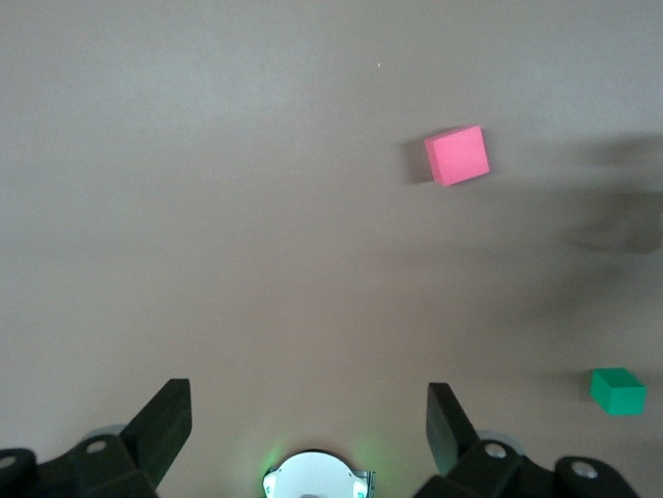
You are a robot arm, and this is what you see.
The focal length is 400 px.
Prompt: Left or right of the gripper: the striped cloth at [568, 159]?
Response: striped cloth not visible

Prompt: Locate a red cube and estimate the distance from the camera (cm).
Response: [457, 156], 50 centimetres

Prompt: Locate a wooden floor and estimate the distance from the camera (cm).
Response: not in frame

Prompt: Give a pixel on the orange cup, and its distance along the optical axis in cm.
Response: not found

